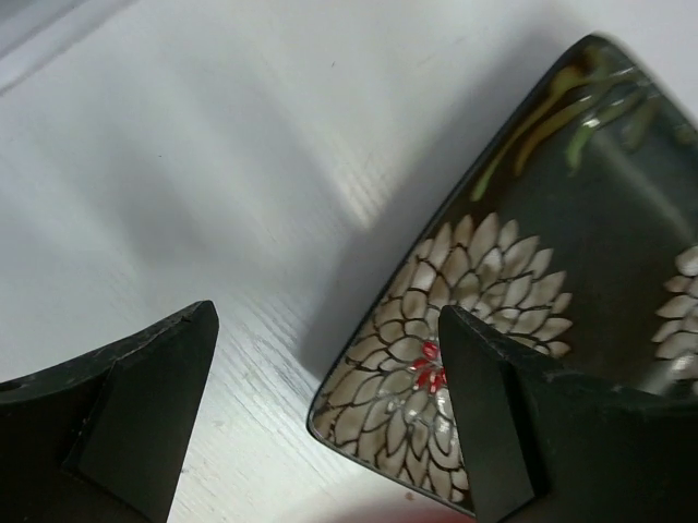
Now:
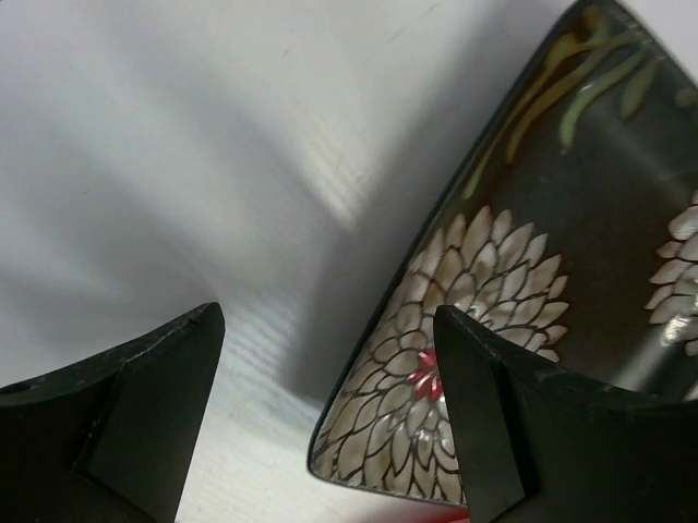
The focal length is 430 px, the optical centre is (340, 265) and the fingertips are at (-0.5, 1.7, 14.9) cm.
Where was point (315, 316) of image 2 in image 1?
[331, 295]
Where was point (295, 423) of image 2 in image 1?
[301, 393]
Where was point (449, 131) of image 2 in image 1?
[467, 144]
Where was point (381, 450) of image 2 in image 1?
[377, 429]
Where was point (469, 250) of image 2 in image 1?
[476, 251]
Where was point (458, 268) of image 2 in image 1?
[465, 267]
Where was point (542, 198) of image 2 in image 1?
[549, 214]
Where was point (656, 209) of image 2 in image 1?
[662, 241]
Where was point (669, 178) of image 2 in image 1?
[674, 212]
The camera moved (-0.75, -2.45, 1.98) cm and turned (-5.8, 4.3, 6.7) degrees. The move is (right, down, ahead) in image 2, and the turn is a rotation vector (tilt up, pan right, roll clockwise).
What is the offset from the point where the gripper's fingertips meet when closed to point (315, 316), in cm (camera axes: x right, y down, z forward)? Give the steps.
Same point in image 1: (331, 295)
Lens distortion: small
With the camera's turn undone = (331, 295) rotated by (5.8, -4.3, -6.7) degrees = (300, 254)
Parallax in y = 254 − 316 = -62 px
Pixels from centre = 254 − 265 = -11 px
Depth = (focal length × move down − pixels from centre × move ahead) ÷ parallax = (430 × (-2.45) − (-11) × 1.98) ÷ (-62) = (-1053.5 − (-21.78)) ÷ (-62) = -1031.72 ÷ (-62) = 16.6 cm
Right of the camera = (x − centre x) × depth ÷ focal length = (315 − 340) × 16.6 ÷ 430 = -1.0 cm
Down from the camera = (y − centre y) × depth ÷ focal length = (316 − 265) × 16.6 ÷ 430 = 2.0 cm
Offset = (right, down, depth) − fingertips = (-1.0, 2.0, 16.6) − (-0.5, 1.7, 14.9) = (-0.5, 0.3, 1.7) cm
Between the fingers? maybe
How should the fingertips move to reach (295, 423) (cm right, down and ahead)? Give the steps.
Same point in image 1: (301, 393)
Lens distortion: small
With the camera's turn undone = (301, 393) rotated by (5.8, -4.3, -6.7) degrees = (282, 353)
Parallax in y = 353 − 423 = -70 px
Pixels from centre = 353 − 265 = 88 px
Depth = (focal length × move down − pixels from centre × move ahead) ÷ parallax = (430 × (-2.45) − 88 × 1.98) ÷ (-70) = (-1053.5 − 174.24) ÷ (-70) = -1227.74 ÷ (-70) = 17.5 cm
Right of the camera = (x − centre x) × depth ÷ focal length = (295 − 340) × 17.5 ÷ 430 = -1.8 cm
Down from the camera = (y − centre y) × depth ÷ focal length = (423 − 265) × 17.5 ÷ 430 = 6.4 cm
Offset = (right, down, depth) − fingertips = (-1.8, 6.4, 17.5) − (-0.5, 1.7, 14.9) = (-1.3, 4.7, 2.6) cm
Between the fingers? no
